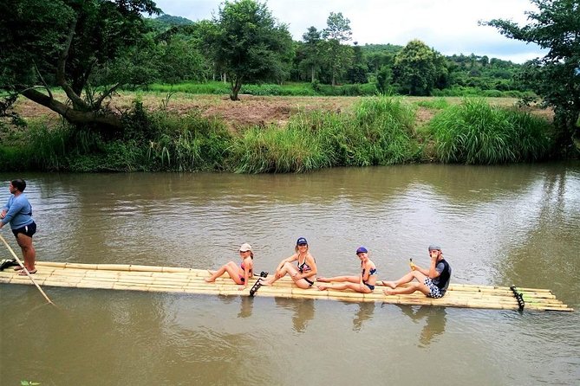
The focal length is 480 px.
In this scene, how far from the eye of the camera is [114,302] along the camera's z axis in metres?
6.74

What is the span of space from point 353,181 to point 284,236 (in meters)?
5.71

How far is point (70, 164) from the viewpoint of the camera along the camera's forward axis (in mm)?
15680

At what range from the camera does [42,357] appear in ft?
17.8

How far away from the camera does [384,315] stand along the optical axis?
6.48 m

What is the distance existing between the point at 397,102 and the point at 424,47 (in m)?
27.8

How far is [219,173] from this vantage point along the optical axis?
15.9 meters

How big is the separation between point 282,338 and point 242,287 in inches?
47.9

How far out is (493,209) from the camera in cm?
1161

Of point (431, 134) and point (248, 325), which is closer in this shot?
point (248, 325)

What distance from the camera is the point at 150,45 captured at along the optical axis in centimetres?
1600

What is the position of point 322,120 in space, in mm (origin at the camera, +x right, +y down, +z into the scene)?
(1173, -2647, 17703)

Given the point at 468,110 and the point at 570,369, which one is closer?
the point at 570,369

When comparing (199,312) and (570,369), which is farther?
(199,312)

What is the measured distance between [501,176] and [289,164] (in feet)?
22.4

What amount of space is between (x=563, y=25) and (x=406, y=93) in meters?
27.4

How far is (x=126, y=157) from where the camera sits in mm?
15922

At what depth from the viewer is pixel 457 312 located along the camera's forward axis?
6512 millimetres

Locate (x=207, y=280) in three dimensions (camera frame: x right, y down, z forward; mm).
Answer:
(-1204, 1287, 7078)

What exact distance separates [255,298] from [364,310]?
5.06ft

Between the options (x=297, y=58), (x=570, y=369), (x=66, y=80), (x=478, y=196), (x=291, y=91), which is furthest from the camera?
(x=297, y=58)

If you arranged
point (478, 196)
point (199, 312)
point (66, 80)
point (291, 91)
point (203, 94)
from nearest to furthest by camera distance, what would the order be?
point (199, 312) < point (478, 196) < point (66, 80) < point (203, 94) < point (291, 91)

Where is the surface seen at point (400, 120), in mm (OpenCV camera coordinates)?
(4190, -2734, 18281)
